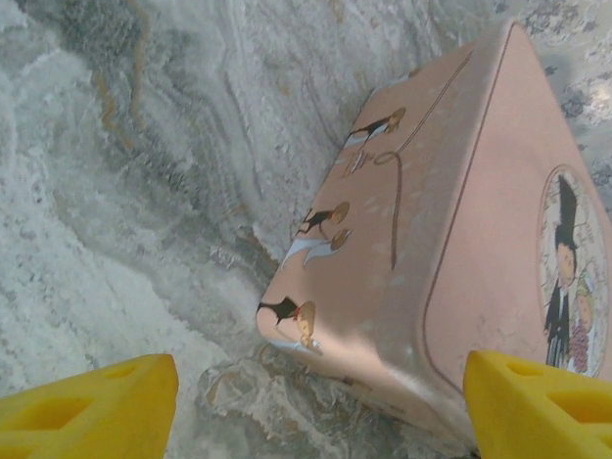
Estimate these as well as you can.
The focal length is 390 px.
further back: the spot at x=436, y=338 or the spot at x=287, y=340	the spot at x=287, y=340
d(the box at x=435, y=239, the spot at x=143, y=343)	10.9 cm
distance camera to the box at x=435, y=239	12.2 cm
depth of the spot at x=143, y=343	13.9 cm
